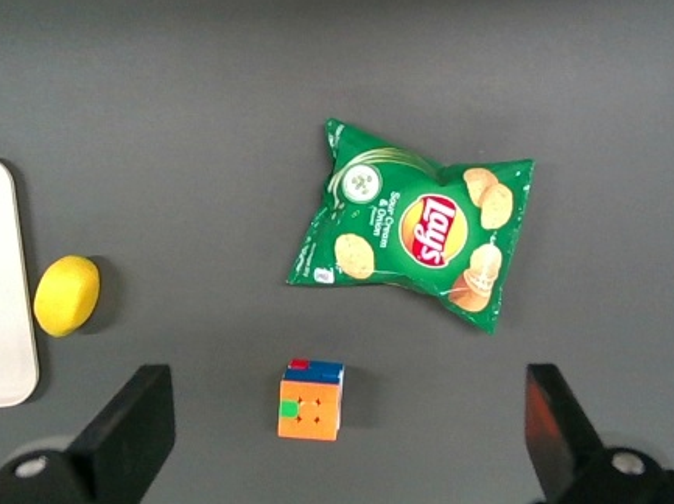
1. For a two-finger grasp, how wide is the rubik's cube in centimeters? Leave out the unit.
5.4
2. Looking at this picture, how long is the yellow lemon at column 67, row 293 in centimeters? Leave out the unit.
7.8
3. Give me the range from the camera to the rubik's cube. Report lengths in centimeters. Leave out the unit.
56.0
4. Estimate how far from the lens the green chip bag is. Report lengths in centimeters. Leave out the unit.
54.6
